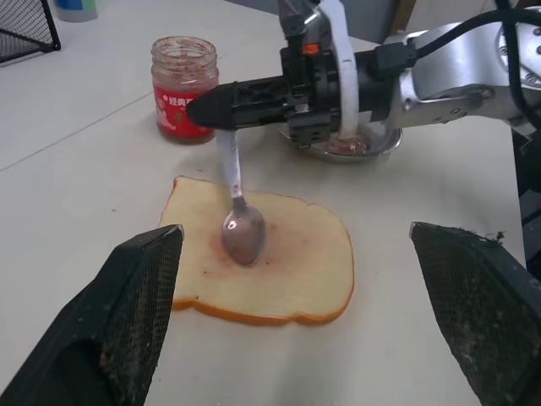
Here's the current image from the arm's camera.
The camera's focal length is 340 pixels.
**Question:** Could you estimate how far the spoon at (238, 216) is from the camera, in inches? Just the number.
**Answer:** 8.4

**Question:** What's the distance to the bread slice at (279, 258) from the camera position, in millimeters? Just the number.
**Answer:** 213

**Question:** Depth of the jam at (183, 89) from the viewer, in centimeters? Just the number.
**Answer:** 27.1

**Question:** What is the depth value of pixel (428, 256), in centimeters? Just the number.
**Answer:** 9.3

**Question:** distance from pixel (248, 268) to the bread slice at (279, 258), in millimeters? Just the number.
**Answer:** 21

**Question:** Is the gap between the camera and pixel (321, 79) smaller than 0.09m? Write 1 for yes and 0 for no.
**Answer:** 0

